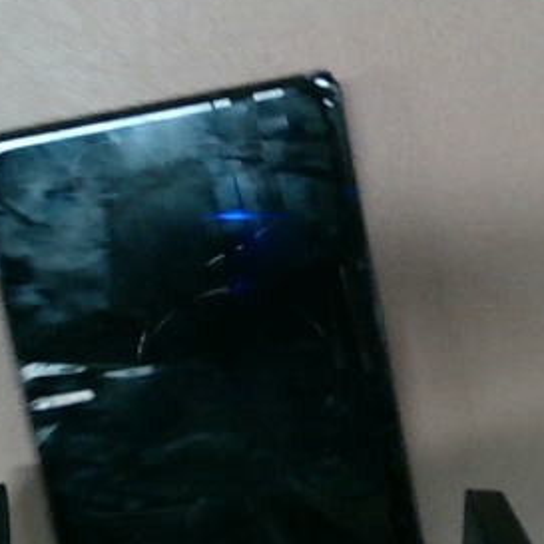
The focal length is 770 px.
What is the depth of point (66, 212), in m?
0.147
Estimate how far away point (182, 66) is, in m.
0.156
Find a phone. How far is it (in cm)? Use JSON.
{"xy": [210, 405], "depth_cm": 15.2}
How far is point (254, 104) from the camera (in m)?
0.147
